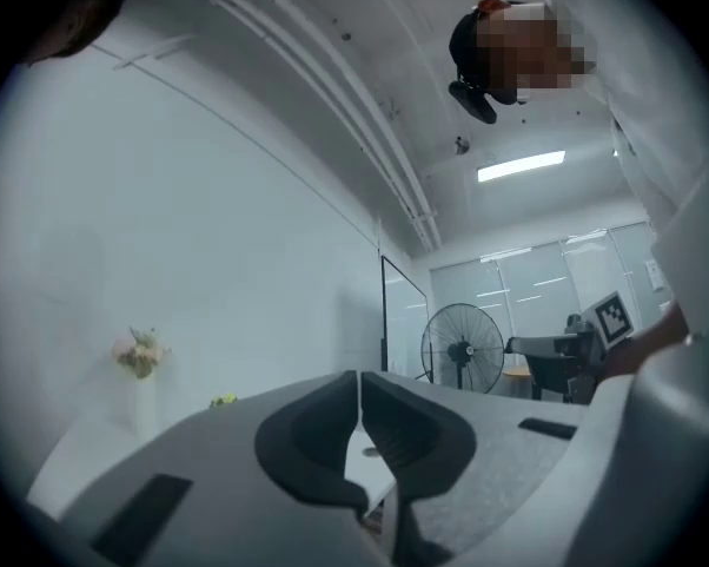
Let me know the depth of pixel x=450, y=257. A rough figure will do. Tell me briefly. Somewhere near 2.9 m.
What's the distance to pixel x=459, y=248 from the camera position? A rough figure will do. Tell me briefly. Maybe 2.9 m.
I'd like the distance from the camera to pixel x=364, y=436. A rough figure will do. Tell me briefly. 0.5 m.
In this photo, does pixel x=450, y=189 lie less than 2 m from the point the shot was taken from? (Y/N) N
